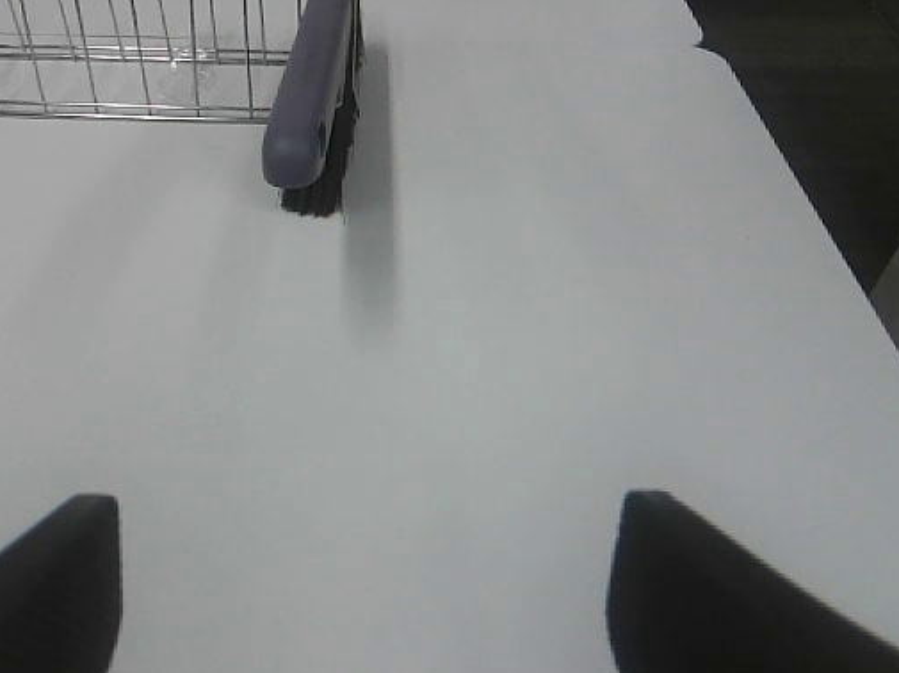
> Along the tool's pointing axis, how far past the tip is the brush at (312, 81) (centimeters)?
Approximately 35.8 cm
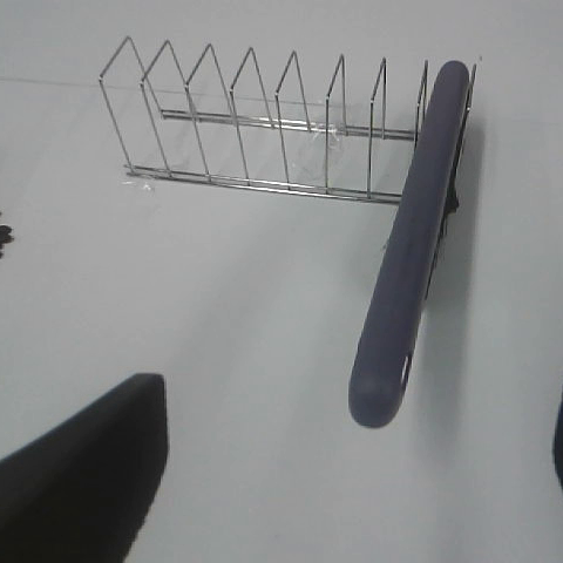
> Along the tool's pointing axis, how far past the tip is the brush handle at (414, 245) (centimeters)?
Approximately 21.1 cm
